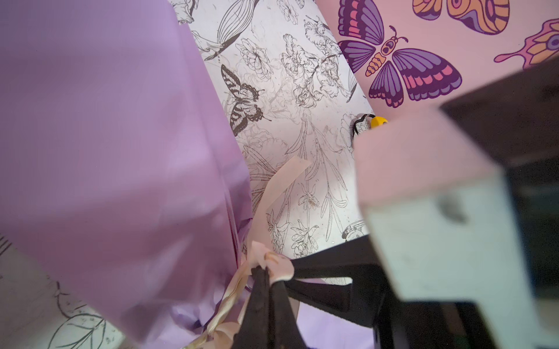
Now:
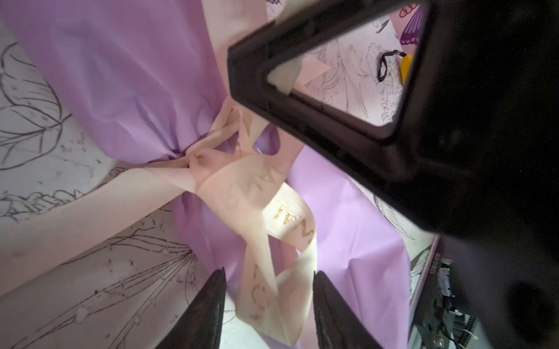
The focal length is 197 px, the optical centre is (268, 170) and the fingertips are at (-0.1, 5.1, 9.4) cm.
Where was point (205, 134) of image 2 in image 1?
[219, 302]
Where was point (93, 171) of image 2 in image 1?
out of view
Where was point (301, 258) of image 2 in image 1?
out of view
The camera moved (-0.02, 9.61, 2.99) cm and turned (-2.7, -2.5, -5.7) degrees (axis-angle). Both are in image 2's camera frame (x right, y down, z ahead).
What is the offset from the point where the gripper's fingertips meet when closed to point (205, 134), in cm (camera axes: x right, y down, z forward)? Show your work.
Same point in image 1: (219, 302)
Lens distortion: small, but non-square pixels can throw off triangulation
Estimated depth ≈ 11.0 cm
Right of the camera = (x − centre x) × depth ÷ focal length = (205 − 268) × 11.0 ÷ 197 = -3.5 cm
Down from the camera = (y − centre y) × depth ÷ focal length = (134 − 170) × 11.0 ÷ 197 = -2.0 cm
Offset = (right, down, depth) − fingertips = (-3.5, -2.0, 11.0) − (-0.1, 5.1, 9.4) = (-3.4, -7.1, 1.6) cm
If I closed now, would that point be between the fingertips? no
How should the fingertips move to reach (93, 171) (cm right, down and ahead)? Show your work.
Same point in image 1: out of view, so can't triangulate
Estimated depth ≈ 10.7 cm
Right of the camera = (x − centre x) × depth ÷ focal length = (93 − 268) × 10.7 ÷ 197 = -9.5 cm
Down from the camera = (y − centre y) × depth ÷ focal length = (171 − 170) × 10.7 ÷ 197 = 0.1 cm
Offset = (right, down, depth) − fingertips = (-9.5, 0.1, 10.7) − (-0.1, 5.1, 9.4) = (-9.4, -5.0, 1.3) cm
If I closed now, would that point be between the fingertips? no
